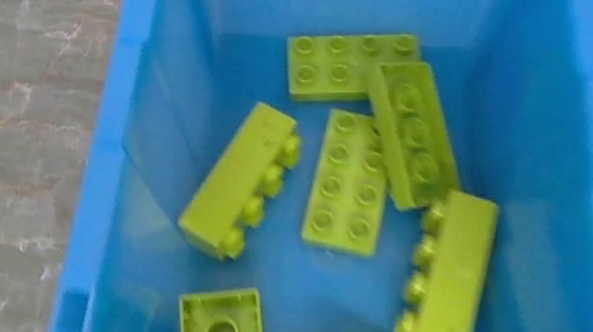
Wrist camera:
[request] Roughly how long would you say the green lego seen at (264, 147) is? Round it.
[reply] Approximately 7 centimeters.
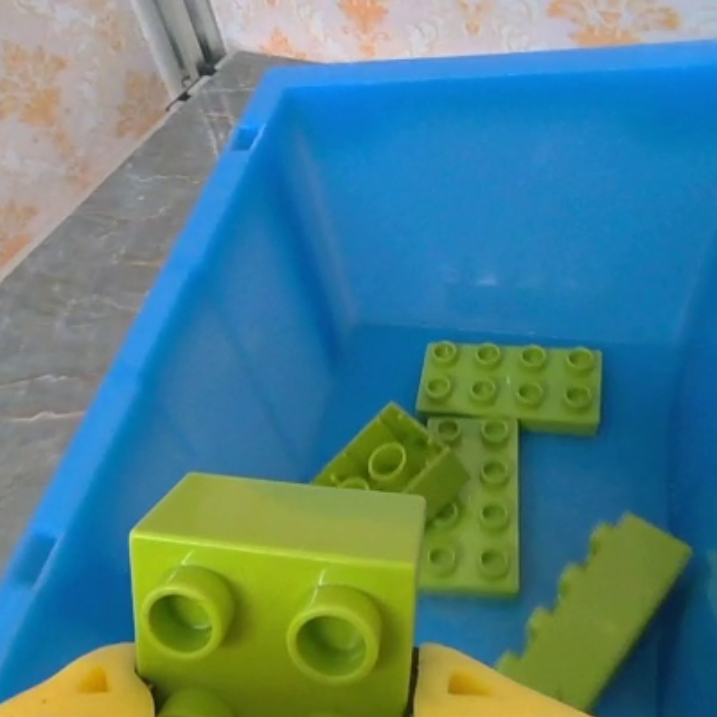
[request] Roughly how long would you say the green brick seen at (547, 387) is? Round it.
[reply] Approximately 6 centimeters.
